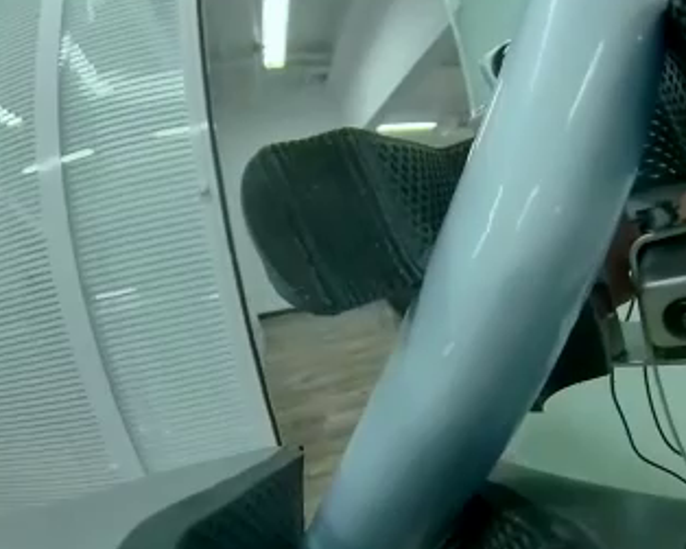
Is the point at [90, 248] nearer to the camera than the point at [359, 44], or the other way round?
point at [90, 248]
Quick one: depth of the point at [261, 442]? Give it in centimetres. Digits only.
97.9
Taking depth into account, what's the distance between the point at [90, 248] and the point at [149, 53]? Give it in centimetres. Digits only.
60.4
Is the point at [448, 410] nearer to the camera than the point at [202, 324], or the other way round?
point at [448, 410]
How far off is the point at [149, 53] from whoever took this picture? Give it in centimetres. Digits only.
80.8
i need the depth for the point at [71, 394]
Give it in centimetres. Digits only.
82.4
